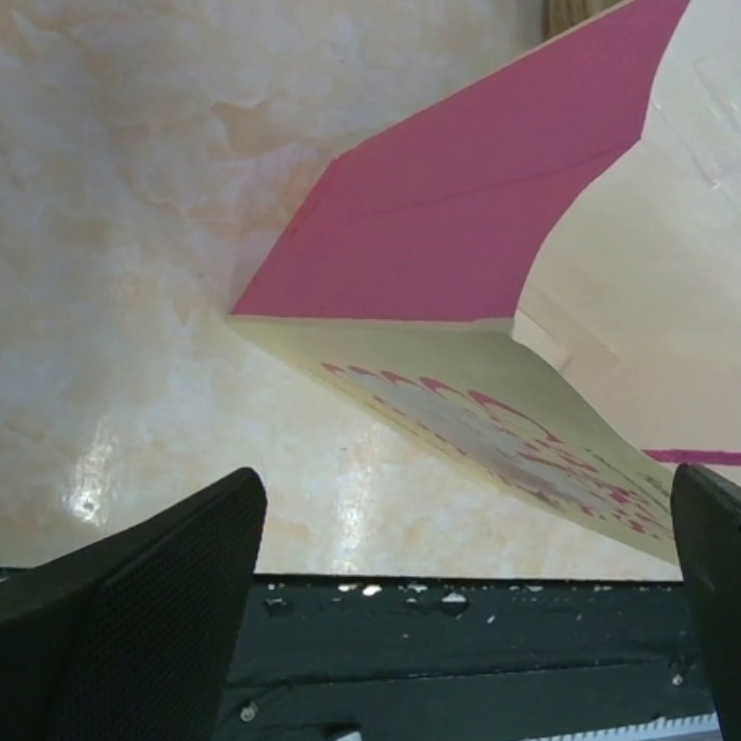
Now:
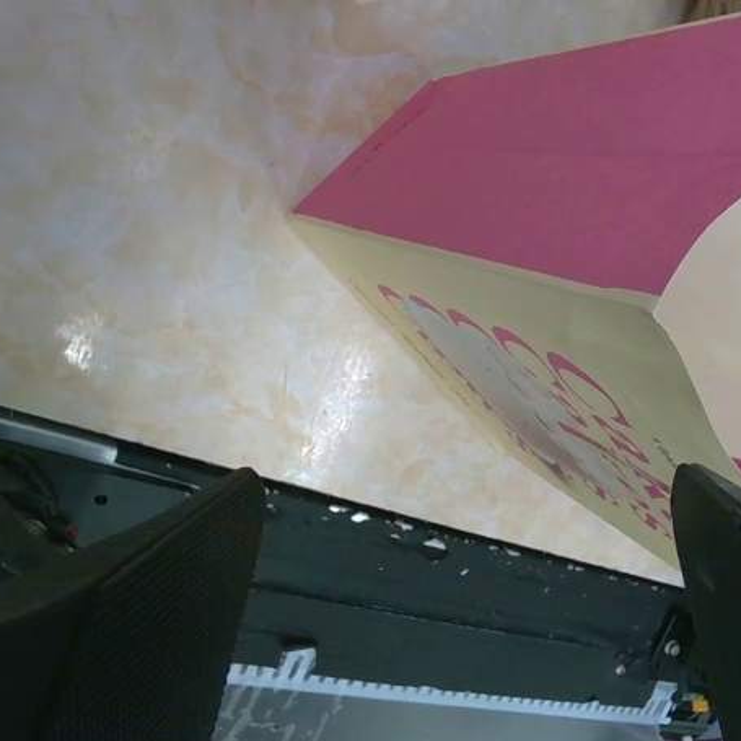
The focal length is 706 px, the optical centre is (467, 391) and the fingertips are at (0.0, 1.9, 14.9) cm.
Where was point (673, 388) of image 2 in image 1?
[564, 398]
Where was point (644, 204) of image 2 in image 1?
[499, 232]
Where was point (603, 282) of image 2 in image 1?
[470, 316]
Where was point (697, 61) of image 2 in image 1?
[538, 85]
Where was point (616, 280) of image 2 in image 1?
[479, 312]
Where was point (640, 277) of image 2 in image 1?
[497, 303]
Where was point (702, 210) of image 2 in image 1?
[545, 225]
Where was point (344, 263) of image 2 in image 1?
[288, 350]
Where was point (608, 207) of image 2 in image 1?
[472, 242]
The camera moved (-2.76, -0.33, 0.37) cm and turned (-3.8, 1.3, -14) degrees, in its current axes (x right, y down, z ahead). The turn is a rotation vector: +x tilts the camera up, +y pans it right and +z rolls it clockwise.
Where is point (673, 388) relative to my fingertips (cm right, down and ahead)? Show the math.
Same point in image 1: (564, 398)
Lens distortion: small
Corrected for the turn = (564, 398) rotated by (3.8, -1.3, 14) degrees = (549, 373)
Disparity in x = 549 − 673 = -124 px
Pixels from centre = 549 − 467 = 82 px
Depth = (focal length × move right − pixels from centre × move ahead) ÷ disparity = (706 × (-2.76) − 82 × 0.37) ÷ (-124) = (-1948.56 − 30.34) ÷ (-124) = -1978.9 ÷ (-124) = 16.0 cm
Right of the camera = (x − centre x) × depth ÷ focal length = (673 − 467) × 16.0 ÷ 706 = 4.7 cm
Down from the camera = (y − centre y) × depth ÷ focal length = (388 − 391) × 16.0 ÷ 706 = -0.1 cm
From the fingertips = (right, down, depth) − fingertips = (4.7, -0.1, 16.0) − (0.0, 1.9, 14.9) = (4.7, -2.0, 1.1) cm
Between the fingers? no
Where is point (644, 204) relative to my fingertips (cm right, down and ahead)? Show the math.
Same point in image 1: (499, 232)
Lens distortion: small
Corrected for the turn = (499, 232) rotated by (3.8, -1.3, 14) degrees = (527, 194)
Disparity in x = 527 − 644 = -117 px
Pixels from centre = 527 − 467 = 60 px
Depth = (focal length × move right − pixels from centre × move ahead) ÷ disparity = (706 × (-2.76) − 60 × 0.37) ÷ (-117) = (-1948.56 − 22.2) ÷ (-117) = -1970.76 ÷ (-117) = 16.8 cm
Right of the camera = (x − centre x) × depth ÷ focal length = (644 − 467) × 16.8 ÷ 706 = 4.2 cm
Down from the camera = (y − centre y) × depth ÷ focal length = (204 − 391) × 16.8 ÷ 706 = -4.4 cm
From the fingertips = (right, down, depth) − fingertips = (4.2, -4.4, 16.8) − (0.0, 1.9, 14.9) = (4.2, -6.3, 1.9) cm
Between the fingers? no
